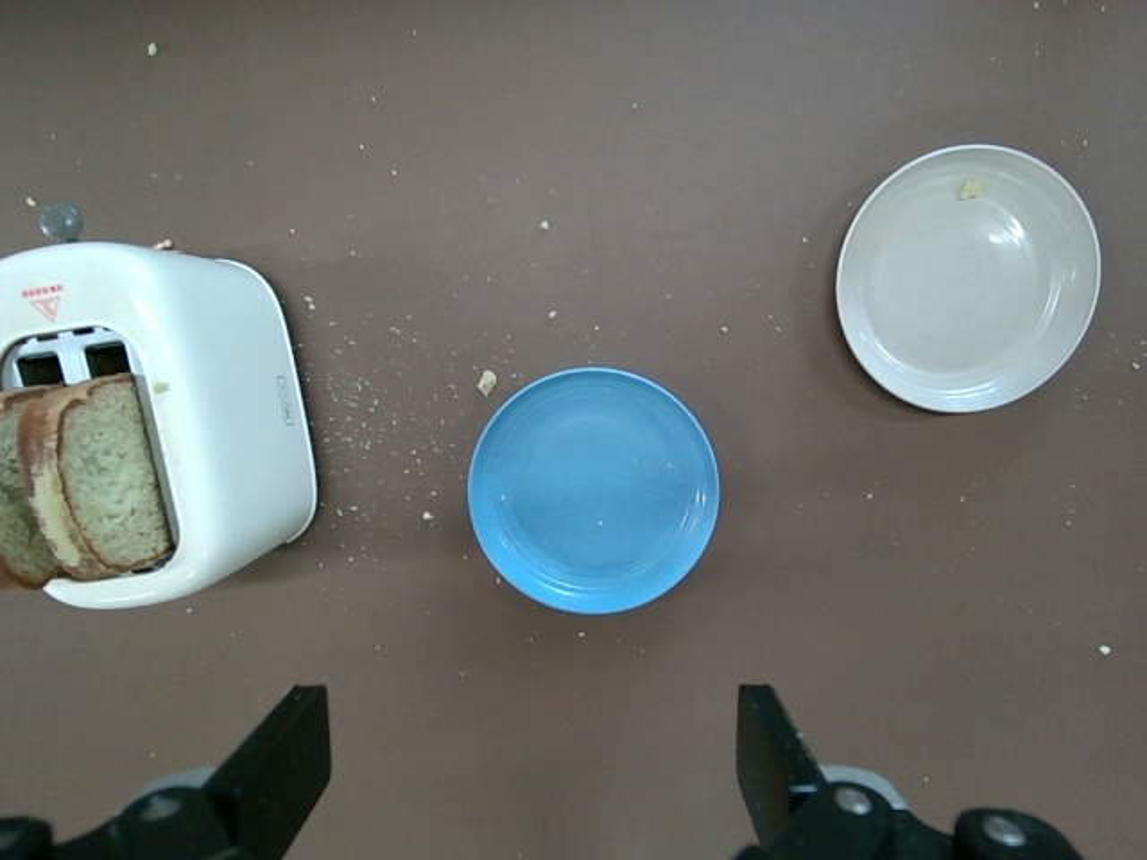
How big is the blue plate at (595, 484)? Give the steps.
Real span: about 19.8 cm
Opposite edges: (468, 490), (717, 490)
Apparent span = 717 - 468 = 249 px
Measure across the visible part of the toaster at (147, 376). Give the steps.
Real span: about 21.2 cm
Opposite edges: (120, 244), (193, 591)
Apparent span = sqrt((193 - 120)^2 + (591 - 244)^2) = 355 px
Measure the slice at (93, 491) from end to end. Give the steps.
Real span: about 10.3 cm
Opposite edges: (69, 386), (113, 575)
Apparent span = sqrt((113 - 69)^2 + (575 - 386)^2) = 194 px
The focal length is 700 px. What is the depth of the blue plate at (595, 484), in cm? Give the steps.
Distance = focal length * real span / apparent span = 700 * 19.8 / 249 = 55.7 cm
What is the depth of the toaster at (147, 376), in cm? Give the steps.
Distance = focal length * real span / apparent span = 700 * 21.2 / 355 = 41.8 cm
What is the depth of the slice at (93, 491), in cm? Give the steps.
Distance = focal length * real span / apparent span = 700 * 10.3 / 194 = 37.2 cm
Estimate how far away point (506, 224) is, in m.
0.545
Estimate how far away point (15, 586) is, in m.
0.369
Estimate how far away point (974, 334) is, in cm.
53.8
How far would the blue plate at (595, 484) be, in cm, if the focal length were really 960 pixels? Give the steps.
Distance = focal length * real span / apparent span = 960 * 19.8 / 249 = 76.3 cm
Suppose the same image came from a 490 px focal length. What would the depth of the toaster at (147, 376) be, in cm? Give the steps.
Distance = focal length * real span / apparent span = 490 * 21.2 / 355 = 29.3 cm
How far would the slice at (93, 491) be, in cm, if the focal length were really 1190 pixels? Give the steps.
Distance = focal length * real span / apparent span = 1190 * 10.3 / 194 = 63.2 cm
